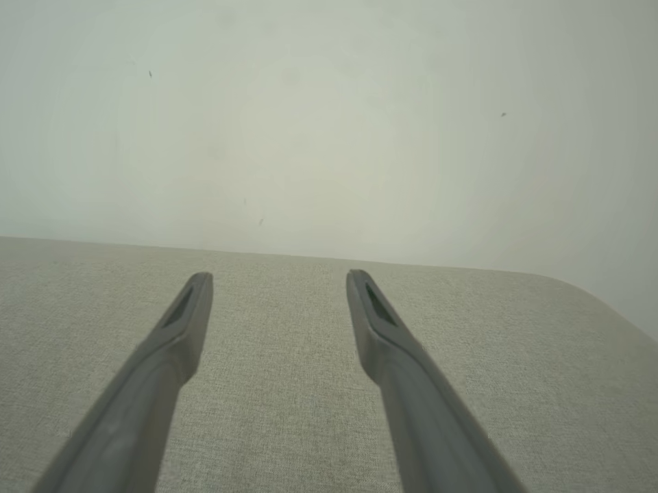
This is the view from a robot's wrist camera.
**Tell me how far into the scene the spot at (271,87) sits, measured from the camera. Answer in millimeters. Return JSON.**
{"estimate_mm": 562}

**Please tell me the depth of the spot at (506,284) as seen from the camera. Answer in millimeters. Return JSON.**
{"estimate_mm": 454}

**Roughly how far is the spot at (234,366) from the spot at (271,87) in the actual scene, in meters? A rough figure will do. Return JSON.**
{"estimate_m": 0.47}

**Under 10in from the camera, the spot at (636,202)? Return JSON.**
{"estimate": false}

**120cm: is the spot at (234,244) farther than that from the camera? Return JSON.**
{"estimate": false}

